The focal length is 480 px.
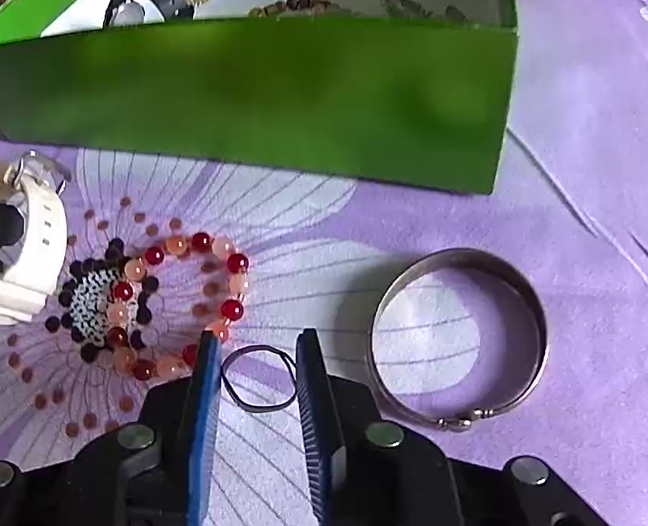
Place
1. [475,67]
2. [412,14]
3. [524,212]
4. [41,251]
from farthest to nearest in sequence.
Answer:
[412,14] > [524,212] > [41,251] > [475,67]

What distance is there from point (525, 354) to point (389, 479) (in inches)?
3.70

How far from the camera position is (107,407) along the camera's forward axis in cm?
15.1

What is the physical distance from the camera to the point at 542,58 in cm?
22.5

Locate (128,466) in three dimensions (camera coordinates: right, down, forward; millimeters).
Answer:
(-29, 32, 65)

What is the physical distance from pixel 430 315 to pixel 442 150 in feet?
0.191

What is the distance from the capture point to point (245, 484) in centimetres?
13.3

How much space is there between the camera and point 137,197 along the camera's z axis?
0.666 feet

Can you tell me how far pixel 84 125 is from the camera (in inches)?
8.25

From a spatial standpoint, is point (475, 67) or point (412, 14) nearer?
point (475, 67)

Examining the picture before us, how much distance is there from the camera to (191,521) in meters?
0.062

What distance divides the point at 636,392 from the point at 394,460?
0.369 ft

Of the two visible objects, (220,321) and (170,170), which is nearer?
(220,321)

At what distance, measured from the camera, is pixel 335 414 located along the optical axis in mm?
84

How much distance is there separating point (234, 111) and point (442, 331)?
112 millimetres

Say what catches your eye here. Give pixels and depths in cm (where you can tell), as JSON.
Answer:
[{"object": "printed flower", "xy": [94, 301], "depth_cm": 17.5}, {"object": "green box", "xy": [254, 100], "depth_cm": 16.8}, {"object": "white watch", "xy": [8, 253], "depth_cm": 15.6}, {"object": "silver bangle", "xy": [460, 339]}, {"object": "thin dark ring", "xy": [260, 379]}]

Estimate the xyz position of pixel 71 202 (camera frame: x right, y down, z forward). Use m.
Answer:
(-0.122, -0.028, 0.207)

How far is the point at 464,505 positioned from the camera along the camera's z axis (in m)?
0.069
